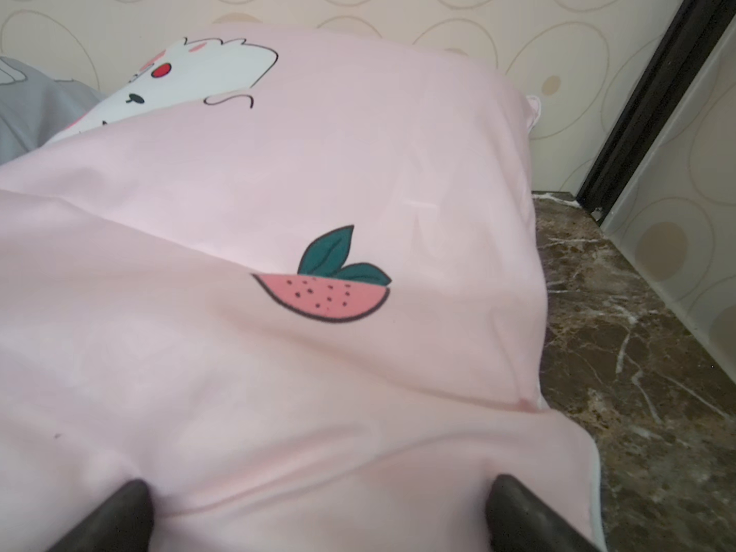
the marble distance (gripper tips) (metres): 0.240
